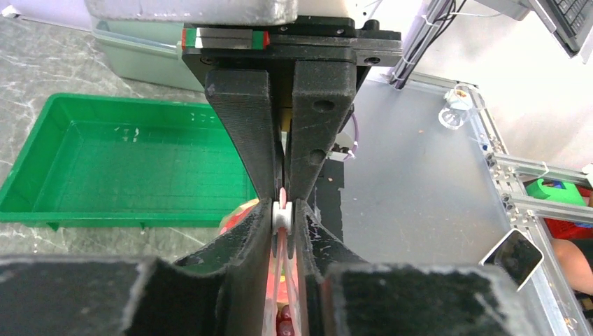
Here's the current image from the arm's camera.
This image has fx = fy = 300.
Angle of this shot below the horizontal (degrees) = 54
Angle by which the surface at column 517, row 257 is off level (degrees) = 0
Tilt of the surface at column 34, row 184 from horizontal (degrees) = 84
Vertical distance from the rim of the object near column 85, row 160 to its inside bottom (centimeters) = 6.2
